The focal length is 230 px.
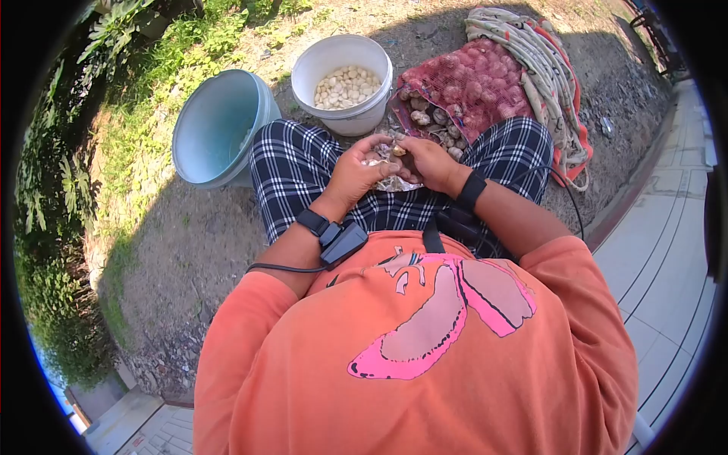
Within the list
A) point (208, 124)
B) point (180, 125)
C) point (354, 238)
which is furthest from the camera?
point (208, 124)

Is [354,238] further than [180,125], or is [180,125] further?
[180,125]

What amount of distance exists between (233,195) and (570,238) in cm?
99.1

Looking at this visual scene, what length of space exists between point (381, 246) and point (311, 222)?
0.324 ft

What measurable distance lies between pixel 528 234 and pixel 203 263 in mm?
1089

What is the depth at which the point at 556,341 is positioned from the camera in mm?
123

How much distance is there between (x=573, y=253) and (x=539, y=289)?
0.105m

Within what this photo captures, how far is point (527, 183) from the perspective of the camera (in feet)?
1.011

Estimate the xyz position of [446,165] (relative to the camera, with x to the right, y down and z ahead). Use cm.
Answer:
(11.0, -8.3, 30.9)

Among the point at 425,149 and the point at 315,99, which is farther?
the point at 315,99

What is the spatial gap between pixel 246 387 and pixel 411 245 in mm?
252

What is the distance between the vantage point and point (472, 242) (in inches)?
12.79

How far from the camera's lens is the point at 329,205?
0.319 metres

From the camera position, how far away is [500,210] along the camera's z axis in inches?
10.85

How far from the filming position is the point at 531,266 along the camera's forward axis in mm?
246

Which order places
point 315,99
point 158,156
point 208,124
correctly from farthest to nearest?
point 158,156 > point 315,99 > point 208,124

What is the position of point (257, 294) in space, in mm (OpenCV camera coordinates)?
(-131, 83, 247)

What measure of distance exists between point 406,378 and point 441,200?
1.014ft

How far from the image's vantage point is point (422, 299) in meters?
0.202

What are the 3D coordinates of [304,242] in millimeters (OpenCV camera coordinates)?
(-83, 23, 293)

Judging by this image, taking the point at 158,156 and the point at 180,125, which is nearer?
the point at 180,125

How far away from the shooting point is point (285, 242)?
0.293 metres

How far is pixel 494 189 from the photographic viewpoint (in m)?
0.285
